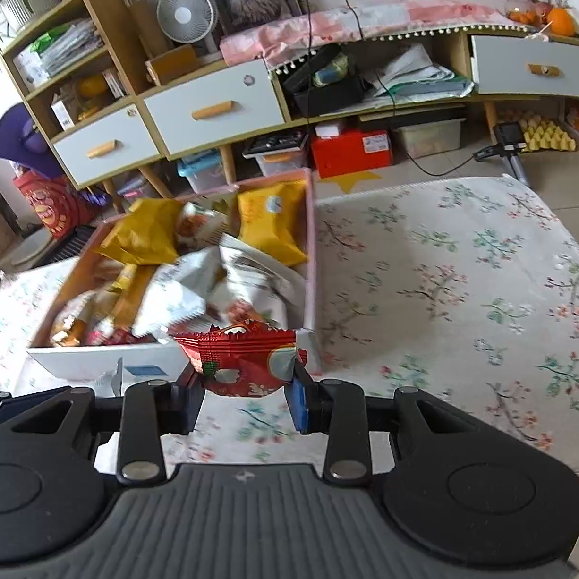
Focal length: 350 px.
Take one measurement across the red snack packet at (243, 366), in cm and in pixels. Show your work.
True size ≈ 2.7 cm
Opposite edges: (238, 324), (248, 397)
Size in pixels = √((248 - 238)² + (397 - 324)²) = 74 px
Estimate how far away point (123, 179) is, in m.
1.143
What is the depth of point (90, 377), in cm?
27.4
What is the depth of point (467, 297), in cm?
21.5
